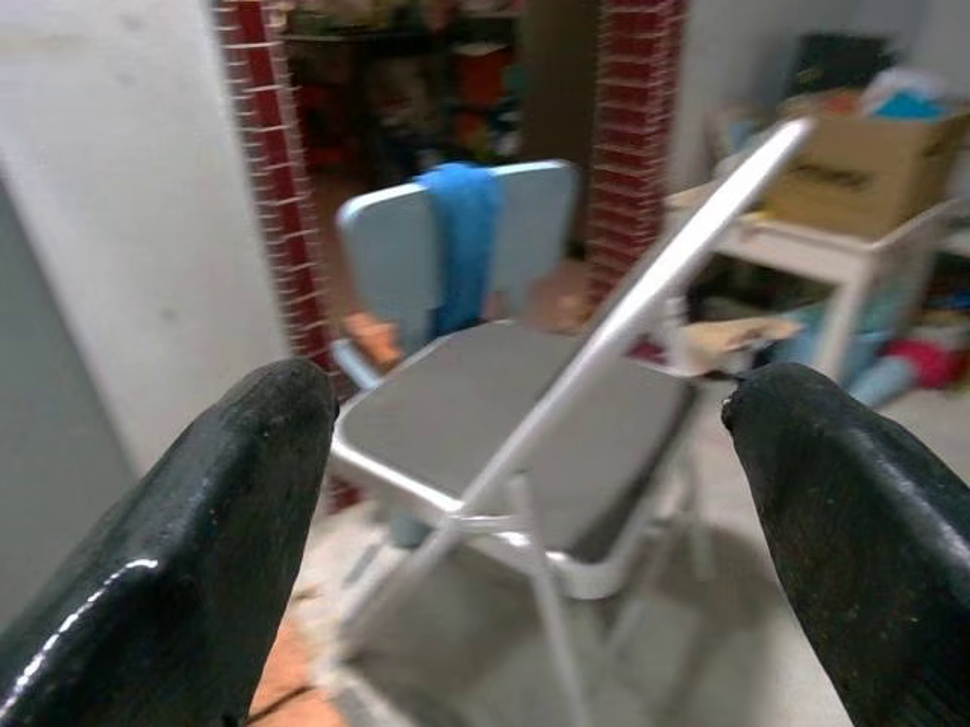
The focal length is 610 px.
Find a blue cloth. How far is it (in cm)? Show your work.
Position in the image: (463, 227)
Opposite edges: (456, 162), (470, 326)
Size in pixels = sqrt((470 - 456)^2 + (326 - 162)^2) = 165 px
Real size: about 24.3 cm
Depth = focal length * real size / size in pixels = 610 * 24.3 / 165 = 89.8 cm
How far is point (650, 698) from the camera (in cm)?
84.8
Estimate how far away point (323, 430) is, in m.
0.096
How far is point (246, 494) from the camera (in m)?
0.068
